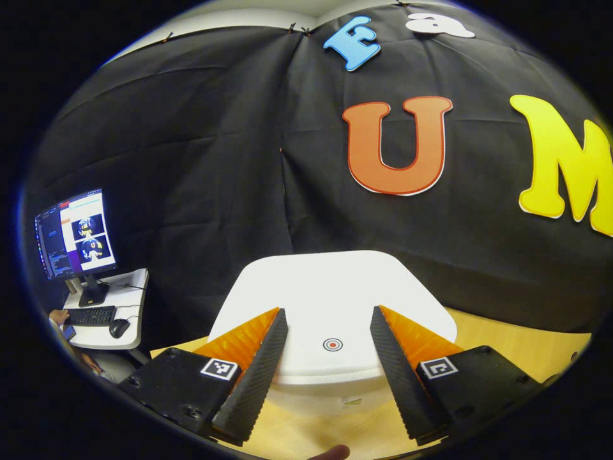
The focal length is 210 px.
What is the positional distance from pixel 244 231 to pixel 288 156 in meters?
0.345

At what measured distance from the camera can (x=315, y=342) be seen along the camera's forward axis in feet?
0.427

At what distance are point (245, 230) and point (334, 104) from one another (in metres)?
0.578

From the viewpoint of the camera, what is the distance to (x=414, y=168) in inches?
16.11

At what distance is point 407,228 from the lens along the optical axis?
0.465 metres

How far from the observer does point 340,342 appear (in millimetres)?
127

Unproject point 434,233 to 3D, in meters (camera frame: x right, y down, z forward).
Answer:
(0.298, 0.008, 0.410)

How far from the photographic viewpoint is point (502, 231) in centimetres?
27.4

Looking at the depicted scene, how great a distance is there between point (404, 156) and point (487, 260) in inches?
13.38

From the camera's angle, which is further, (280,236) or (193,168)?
(280,236)

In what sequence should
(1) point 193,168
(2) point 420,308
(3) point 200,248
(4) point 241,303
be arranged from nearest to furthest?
(2) point 420,308, (4) point 241,303, (1) point 193,168, (3) point 200,248

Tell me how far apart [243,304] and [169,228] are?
66.4 cm

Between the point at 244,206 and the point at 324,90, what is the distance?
0.535m

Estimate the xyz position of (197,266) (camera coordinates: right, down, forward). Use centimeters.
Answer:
(-43.9, 15.7, 72.3)

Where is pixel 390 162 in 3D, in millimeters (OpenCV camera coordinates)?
(203, -193, 452)

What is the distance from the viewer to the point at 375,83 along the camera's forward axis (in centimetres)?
40.3

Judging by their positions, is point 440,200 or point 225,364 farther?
point 440,200

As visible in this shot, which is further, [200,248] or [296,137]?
[200,248]

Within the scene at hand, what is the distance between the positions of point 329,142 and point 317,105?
0.164m

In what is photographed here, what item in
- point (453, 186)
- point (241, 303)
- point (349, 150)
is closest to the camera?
point (241, 303)

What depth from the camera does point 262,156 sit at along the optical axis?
26.43 inches

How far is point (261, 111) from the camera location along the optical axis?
24.06 inches

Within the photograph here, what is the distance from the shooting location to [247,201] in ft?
2.318
